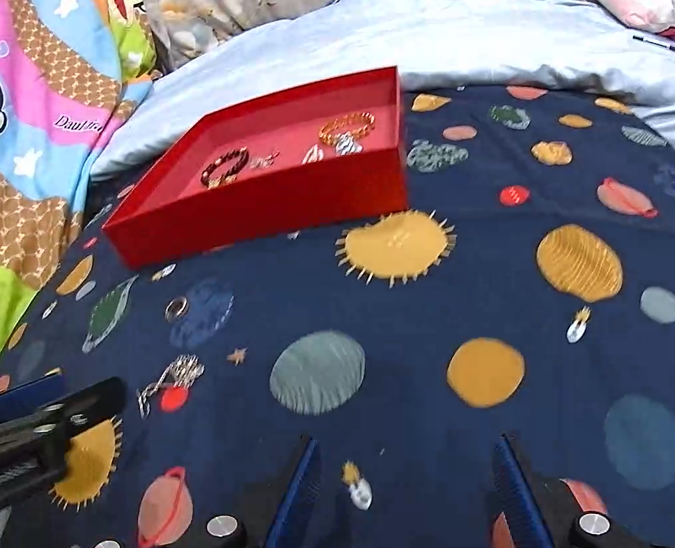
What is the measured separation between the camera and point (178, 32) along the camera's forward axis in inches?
43.39

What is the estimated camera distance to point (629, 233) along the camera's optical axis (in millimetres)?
208

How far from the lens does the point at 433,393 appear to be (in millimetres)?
171

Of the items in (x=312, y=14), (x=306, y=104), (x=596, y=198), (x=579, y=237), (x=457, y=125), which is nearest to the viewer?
(x=579, y=237)

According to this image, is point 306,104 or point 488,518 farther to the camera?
point 306,104

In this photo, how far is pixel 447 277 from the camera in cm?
21.9

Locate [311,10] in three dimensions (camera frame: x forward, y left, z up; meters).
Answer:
(1.085, 0.115, 0.819)

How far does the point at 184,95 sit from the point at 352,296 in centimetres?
64.2

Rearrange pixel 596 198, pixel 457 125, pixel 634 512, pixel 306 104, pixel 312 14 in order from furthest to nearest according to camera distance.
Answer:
pixel 312 14 > pixel 306 104 > pixel 457 125 > pixel 596 198 > pixel 634 512

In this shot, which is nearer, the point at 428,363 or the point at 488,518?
the point at 488,518

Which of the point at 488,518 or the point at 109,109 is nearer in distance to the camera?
the point at 488,518

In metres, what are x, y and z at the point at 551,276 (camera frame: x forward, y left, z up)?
(0.200, -0.113, 0.002)

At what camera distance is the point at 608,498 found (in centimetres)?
11.1

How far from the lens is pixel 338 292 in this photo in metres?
0.234

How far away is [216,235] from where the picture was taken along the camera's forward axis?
0.298 metres

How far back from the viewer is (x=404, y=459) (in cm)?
15.2

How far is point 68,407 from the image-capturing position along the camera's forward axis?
14.6cm

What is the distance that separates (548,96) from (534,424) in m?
0.389

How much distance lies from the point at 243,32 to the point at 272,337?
1.269 metres

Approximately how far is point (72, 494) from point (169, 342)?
0.384ft

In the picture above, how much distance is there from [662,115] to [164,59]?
125.9cm

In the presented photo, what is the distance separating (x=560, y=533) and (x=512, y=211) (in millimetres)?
216

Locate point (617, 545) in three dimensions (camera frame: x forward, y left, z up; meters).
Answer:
(0.052, -0.052, -0.050)
